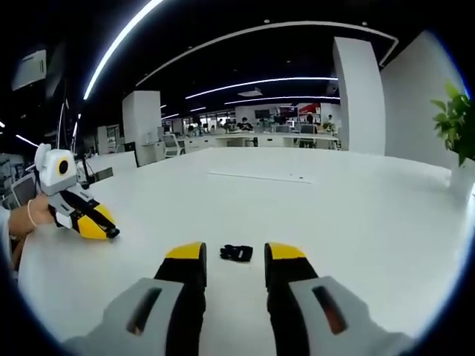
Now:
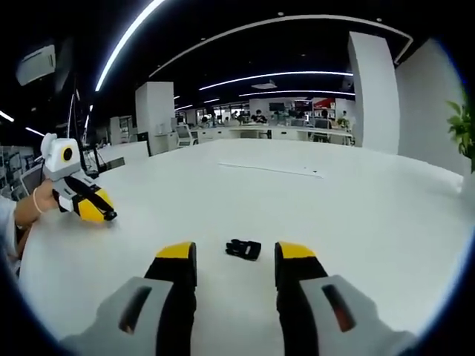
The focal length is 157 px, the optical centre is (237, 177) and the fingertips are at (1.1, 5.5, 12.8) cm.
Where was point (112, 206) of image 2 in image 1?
[113, 222]
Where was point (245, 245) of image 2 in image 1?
[237, 250]
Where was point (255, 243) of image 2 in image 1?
[247, 247]
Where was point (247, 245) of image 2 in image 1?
[240, 250]
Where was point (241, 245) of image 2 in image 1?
[234, 250]
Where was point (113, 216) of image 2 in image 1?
[116, 233]
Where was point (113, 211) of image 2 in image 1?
[115, 228]
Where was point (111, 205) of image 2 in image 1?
[112, 222]
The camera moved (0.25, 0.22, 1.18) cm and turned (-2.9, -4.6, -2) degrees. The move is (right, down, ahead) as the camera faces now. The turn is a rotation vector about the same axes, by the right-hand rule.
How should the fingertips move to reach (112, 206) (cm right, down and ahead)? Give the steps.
In image 1: (113, 222)
Lens distortion: too large to triangulate
Estimated depth ≈ 17.8 cm
Right of the camera ≈ -18.8 cm
Down from the camera ≈ 4.4 cm
Offset = (right, down, depth) − fingertips = (-18.8, 4.4, 17.8) − (1.1, 5.5, 12.8) = (-19.9, -1.1, 5.0) cm
Would closing now pinch that exact spot? no
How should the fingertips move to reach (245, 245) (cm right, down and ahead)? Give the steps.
In image 1: (237, 250)
Lens distortion: small
With the camera's turn undone = (237, 250) rotated by (2.9, 4.6, 2) degrees = (247, 241)
Disparity in y = 241 − 245 = -4 px, too small to triangulate
Estimated depth ≈ 13.4 cm
Right of the camera ≈ 0.7 cm
Down from the camera ≈ 6.2 cm
Offset = (right, down, depth) − fingertips = (0.7, 6.2, 13.4) − (1.1, 5.5, 12.8) = (-0.4, 0.7, 0.6) cm
Would closing now pinch that exact spot? maybe
